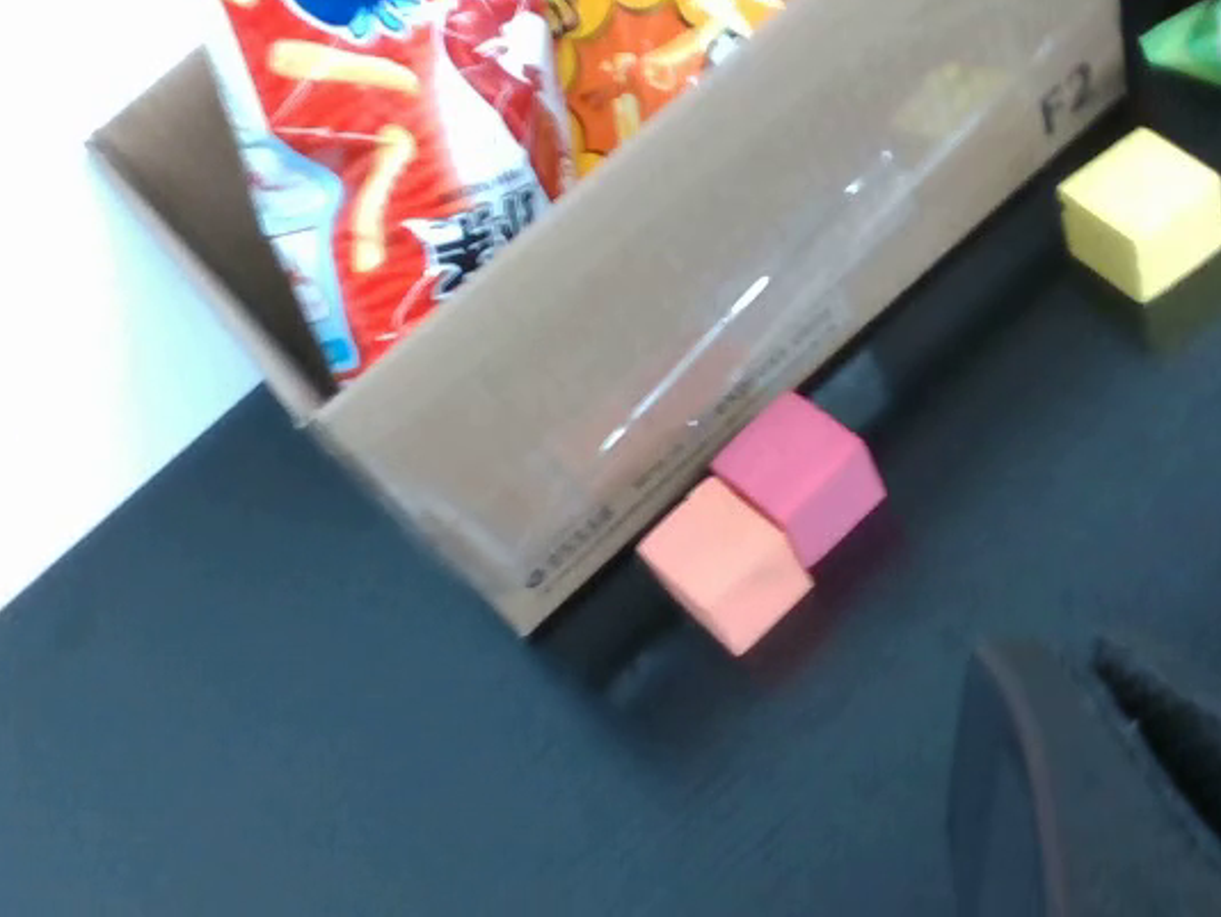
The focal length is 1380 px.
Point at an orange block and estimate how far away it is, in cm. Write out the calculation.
Pixel: (725, 563)
Edge pixels: (674, 510), (781, 617)
Apparent size = √((781 - 674)² + (617 - 510)²) = 151 px
Actual size ≈ 5.0 cm
Depth = focal length · actual size / apparent size = 1380 · 5.0 / 151 = 45.7 cm
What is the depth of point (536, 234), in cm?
39.7
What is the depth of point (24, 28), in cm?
51.7
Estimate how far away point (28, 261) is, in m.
0.564
